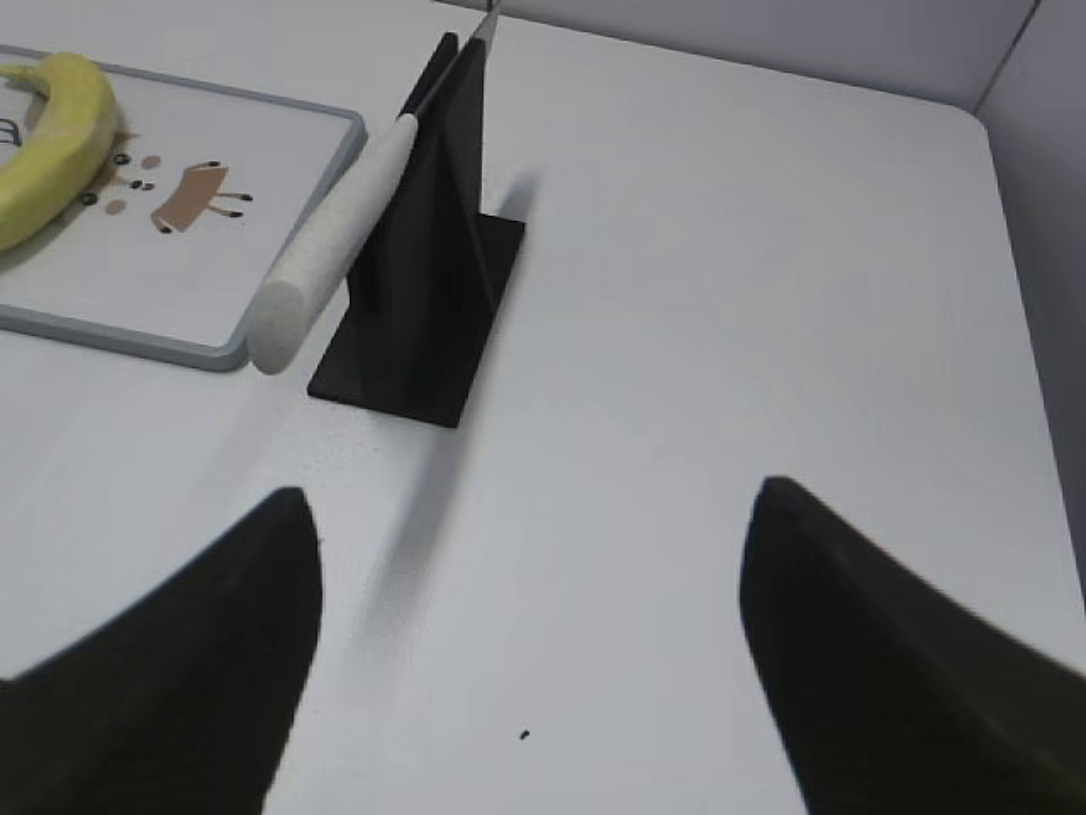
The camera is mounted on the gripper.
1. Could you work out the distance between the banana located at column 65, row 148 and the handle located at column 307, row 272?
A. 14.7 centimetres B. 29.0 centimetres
B
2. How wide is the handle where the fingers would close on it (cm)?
2.0 centimetres
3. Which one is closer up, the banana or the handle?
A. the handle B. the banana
A
